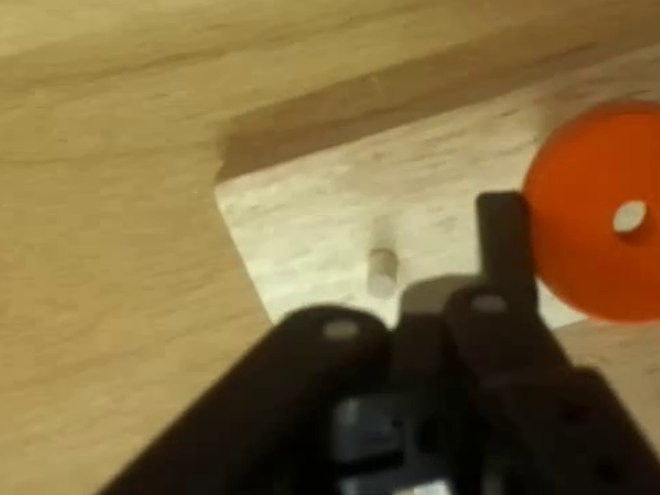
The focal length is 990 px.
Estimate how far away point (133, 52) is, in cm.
19.9
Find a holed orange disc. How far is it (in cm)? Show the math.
Location: (636, 202)
Edge pixels: (619, 103), (654, 320)
Apparent size = √((654 - 619)² + (320 - 103)²) = 220 px
Physical size ≈ 3.5 cm
Distance = focal length · physical size / apparent size = 990 · 3.5 / 220 = 15.8 cm
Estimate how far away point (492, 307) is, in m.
0.126
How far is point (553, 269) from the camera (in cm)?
16.2
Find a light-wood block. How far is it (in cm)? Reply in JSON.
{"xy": [376, 191], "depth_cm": 19.9}
